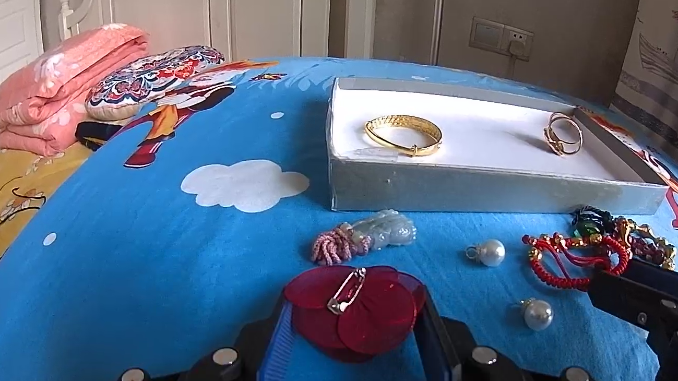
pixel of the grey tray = [461, 189]
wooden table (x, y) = not in view
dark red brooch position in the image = [357, 314]
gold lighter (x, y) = can't see any gold lighter
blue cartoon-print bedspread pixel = [148, 239]
